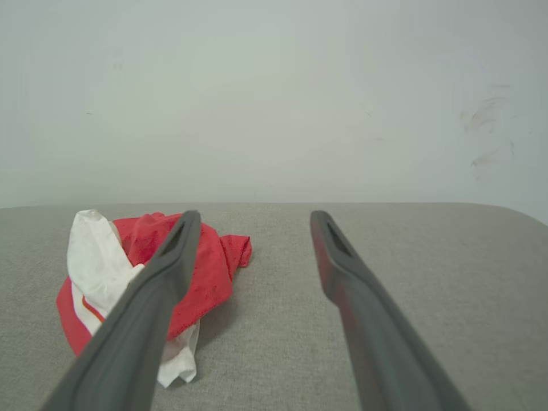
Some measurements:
* **shallower of pixel (15, 324) and pixel (325, 224):** pixel (325, 224)
* **camera depth of the garment at pixel (116, 268) (mm):** 243
* **pixel (333, 349) distance from viewpoint (mm):** 229
* **pixel (10, 352) depth (mm):** 224
* **depth to pixel (147, 61) (mm):** 552
* **true distance pixel (333, 349) to the garment at pixel (116, 268) (mm):** 201
* **pixel (147, 61) to pixel (10, 352) dist (mm):** 545
* **camera-to-pixel (88, 73) distance (mm):** 571
